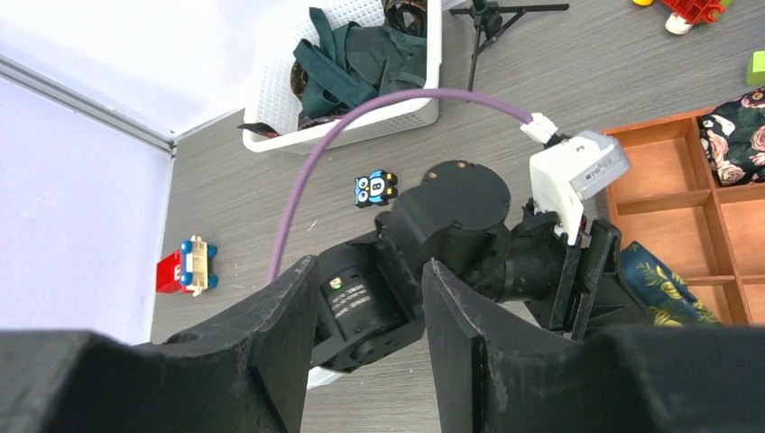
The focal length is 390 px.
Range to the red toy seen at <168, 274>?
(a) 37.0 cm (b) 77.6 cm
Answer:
b
